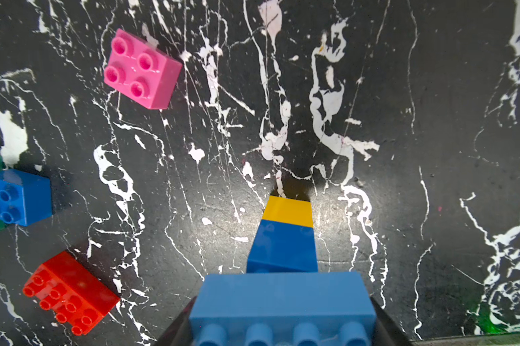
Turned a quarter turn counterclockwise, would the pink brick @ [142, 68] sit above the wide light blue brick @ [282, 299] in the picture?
no
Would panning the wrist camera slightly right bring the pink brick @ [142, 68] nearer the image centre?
no
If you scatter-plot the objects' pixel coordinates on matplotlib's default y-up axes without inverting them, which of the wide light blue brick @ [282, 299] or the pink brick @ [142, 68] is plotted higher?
the wide light blue brick
